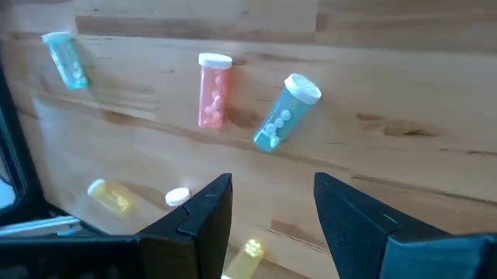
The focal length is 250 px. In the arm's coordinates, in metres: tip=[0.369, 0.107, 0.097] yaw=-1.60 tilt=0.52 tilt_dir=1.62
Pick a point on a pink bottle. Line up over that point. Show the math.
Pink bottle: pixel (216, 63)
Where the gripper would land: (334, 119)
Error right in the image ≈ -0.095 m
Error up in the image ≈ 0.037 m
Image right, in the arm's axes = (cos(yaw), sin(yaw)) = (cos(-1.60), sin(-1.60)) = (-0.029, -1.000)
Image up, in the arm's axes = (-sin(yaw), cos(yaw)) = (1.000, -0.029)
Move = error right * image right + error up * image up = -0.095 * (-0.029, -1.000) + 0.037 * (1.000, -0.029) = (0.040, 0.094) m
Target = tip + move = (0.369, 0.107) + (0.040, 0.094) = (0.409, 0.201) m
Distance to move = sqrt(0.040^2 + 0.094^2) = 0.102 m
Lined up already (within 0.02 m)? 0.102 >= 0.02, so no
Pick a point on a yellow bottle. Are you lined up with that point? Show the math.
Yellow bottle: pixel (106, 191)
Where the gripper would land: (334, 119)
Error right in the image ≈ -0.302 m
Error up in the image ≈ -0.151 m
Image right, in the arm's axes = (cos(yaw), sin(yaw)) = (cos(-1.60), sin(-1.60)) = (-0.029, -1.000)
Image up, in the arm's axes = (-sin(yaw), cos(yaw)) = (1.000, -0.029)
Move = error right * image right + error up * image up = -0.302 * (-0.029, -1.000) + (-0.151) * (1.000, -0.029) = (-0.142, 0.306) m
Target = tip + move = (0.369, 0.107) + (-0.142, 0.306) = (0.227, 0.413) m
Distance to move = sqrt((-0.142)^2 + 0.306^2) = 0.337 m
Lined up (within 0.02 m)? 0.337 >= 0.02, so no
